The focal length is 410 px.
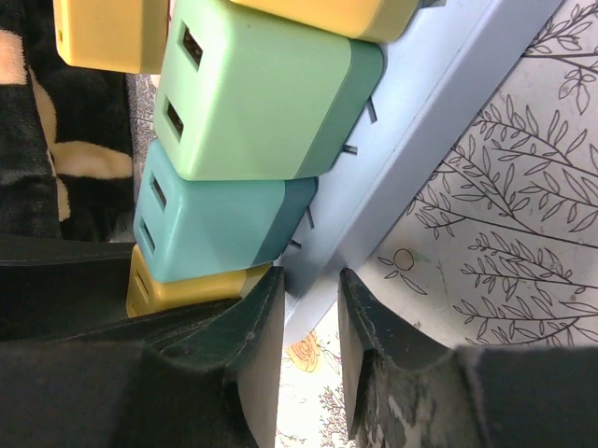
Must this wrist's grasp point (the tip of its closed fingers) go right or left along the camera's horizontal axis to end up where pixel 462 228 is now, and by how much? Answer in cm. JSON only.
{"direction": "right", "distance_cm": 4.4}

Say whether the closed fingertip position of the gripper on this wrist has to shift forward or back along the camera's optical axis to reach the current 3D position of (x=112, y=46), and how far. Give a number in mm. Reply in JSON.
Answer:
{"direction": "forward", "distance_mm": 42}

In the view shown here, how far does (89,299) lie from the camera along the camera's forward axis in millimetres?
148

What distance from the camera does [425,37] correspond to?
3.58 inches

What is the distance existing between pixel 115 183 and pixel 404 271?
0.300 meters

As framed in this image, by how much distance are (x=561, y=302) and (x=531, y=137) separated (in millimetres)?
43

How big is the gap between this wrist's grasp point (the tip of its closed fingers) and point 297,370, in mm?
75

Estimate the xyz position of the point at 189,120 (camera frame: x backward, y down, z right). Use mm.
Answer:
(-89, -22, -24)

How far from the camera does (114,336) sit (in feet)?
0.401

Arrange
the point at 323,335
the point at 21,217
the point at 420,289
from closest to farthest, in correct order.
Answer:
1. the point at 420,289
2. the point at 323,335
3. the point at 21,217

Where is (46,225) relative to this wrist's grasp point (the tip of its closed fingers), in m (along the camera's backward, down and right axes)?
(-0.155, -0.019, -0.192)

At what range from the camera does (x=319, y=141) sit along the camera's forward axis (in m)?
0.107

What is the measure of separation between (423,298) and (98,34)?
18.0 cm

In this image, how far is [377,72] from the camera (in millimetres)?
99

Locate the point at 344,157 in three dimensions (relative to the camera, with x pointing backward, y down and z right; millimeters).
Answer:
(-116, -19, 13)

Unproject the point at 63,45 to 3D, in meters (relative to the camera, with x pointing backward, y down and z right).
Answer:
(-0.186, -0.081, -0.107)

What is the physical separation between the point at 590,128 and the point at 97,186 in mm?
353

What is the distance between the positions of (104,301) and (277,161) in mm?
93

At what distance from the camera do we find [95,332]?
12.1 cm

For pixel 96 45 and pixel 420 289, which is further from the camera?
pixel 96 45

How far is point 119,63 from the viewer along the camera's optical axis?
197mm

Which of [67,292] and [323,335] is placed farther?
[323,335]

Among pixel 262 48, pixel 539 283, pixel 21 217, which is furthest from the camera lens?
pixel 21 217

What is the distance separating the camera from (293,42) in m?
0.082

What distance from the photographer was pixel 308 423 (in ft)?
0.656

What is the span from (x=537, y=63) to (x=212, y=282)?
11.5 cm
